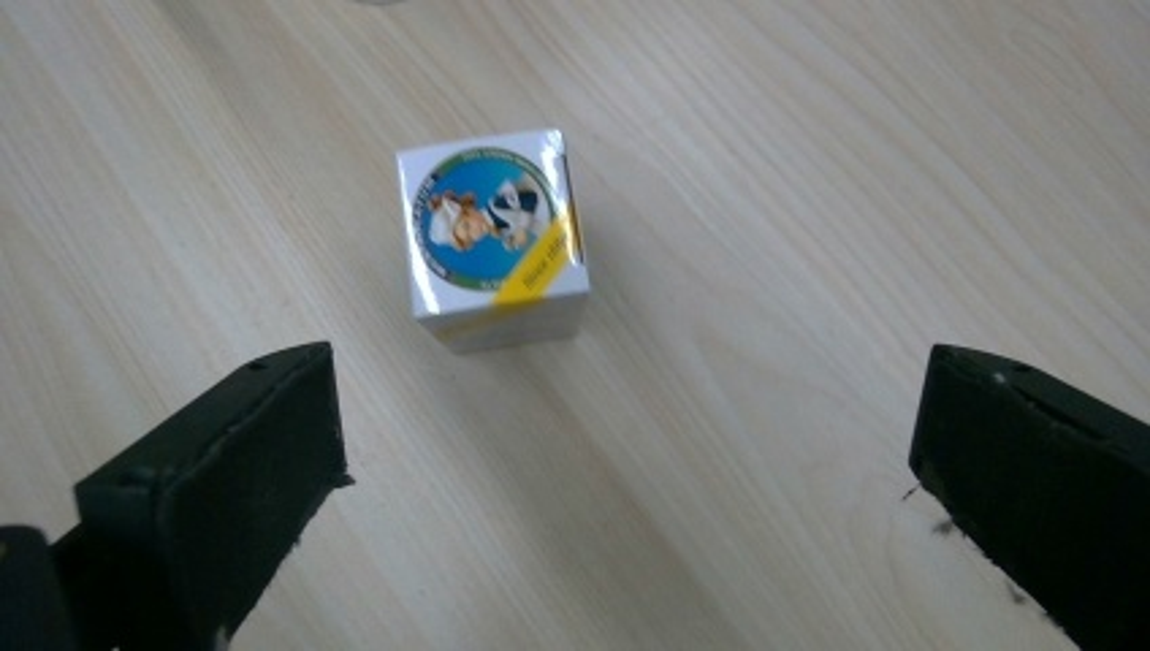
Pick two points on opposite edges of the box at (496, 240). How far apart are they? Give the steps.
Real size ≈ 4.3 cm
Edges: (410, 253), (579, 229)
Size in pixels = sqrt((579 - 410)^2 + (253 - 229)^2) = 171 px
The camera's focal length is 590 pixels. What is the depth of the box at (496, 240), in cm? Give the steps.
Depth = focal length * real size / size in pixels = 590 * 4.3 / 171 = 14.8 cm
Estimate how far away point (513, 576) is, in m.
0.191
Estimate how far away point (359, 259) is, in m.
0.210
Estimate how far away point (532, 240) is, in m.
0.148
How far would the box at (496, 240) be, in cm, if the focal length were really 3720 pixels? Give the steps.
Depth = focal length * real size / size in pixels = 3720 * 4.3 / 171 = 93.5 cm
